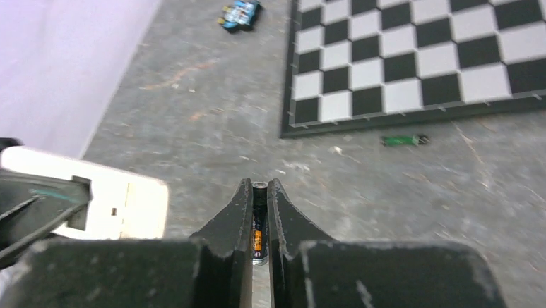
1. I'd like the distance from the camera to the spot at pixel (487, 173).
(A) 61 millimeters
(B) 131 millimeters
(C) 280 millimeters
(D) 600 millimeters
(C) 280 millimeters
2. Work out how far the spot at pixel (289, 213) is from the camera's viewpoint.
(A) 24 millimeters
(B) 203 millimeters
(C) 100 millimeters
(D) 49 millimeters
(C) 100 millimeters
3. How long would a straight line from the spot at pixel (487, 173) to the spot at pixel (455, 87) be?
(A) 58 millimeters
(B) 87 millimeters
(B) 87 millimeters
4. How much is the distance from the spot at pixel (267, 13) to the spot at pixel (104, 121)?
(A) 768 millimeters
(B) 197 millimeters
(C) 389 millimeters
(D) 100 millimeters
(C) 389 millimeters
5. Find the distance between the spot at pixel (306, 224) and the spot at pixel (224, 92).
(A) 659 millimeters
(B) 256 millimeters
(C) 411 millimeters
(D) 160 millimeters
(C) 411 millimeters
